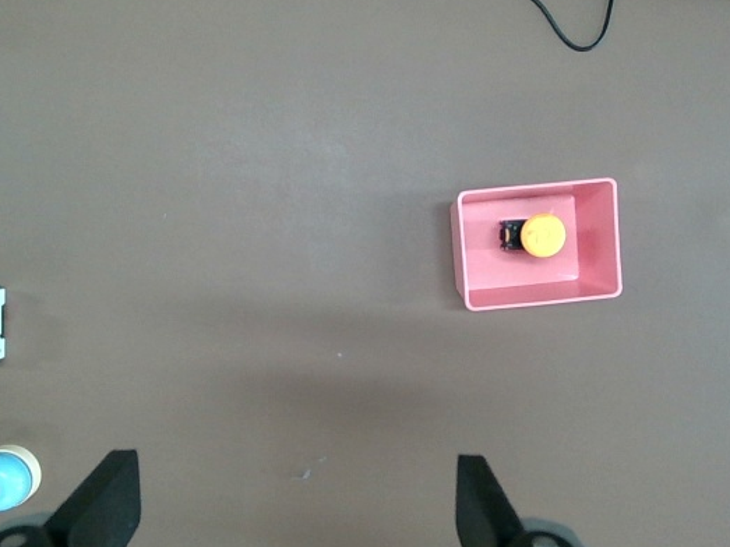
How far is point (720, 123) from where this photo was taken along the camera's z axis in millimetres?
567

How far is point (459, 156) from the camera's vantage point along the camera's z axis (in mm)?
555

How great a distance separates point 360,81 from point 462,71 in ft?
0.339

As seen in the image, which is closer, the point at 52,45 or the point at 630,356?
the point at 52,45

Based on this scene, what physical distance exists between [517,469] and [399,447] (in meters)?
0.129

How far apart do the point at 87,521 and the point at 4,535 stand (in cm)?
1.6

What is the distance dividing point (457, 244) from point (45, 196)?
417 millimetres

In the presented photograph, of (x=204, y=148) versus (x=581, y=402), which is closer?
(x=204, y=148)

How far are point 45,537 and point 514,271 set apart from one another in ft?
1.687

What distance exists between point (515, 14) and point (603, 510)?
530 millimetres

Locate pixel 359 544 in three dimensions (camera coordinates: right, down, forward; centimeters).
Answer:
(-0.6, 29.4, 58.4)

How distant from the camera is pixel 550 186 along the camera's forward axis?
50.2cm

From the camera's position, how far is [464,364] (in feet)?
1.884

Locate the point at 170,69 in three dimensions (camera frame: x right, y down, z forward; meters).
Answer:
(-0.195, -0.205, 0.530)

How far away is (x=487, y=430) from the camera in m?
0.581

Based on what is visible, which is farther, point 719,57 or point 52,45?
point 719,57

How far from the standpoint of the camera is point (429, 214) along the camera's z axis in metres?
0.559

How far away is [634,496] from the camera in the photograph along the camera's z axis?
0.596 m

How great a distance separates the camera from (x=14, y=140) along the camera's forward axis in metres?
0.526

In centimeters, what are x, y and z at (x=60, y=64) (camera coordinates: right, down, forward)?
(-30.6, -21.0, 52.3)

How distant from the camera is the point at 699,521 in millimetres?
603
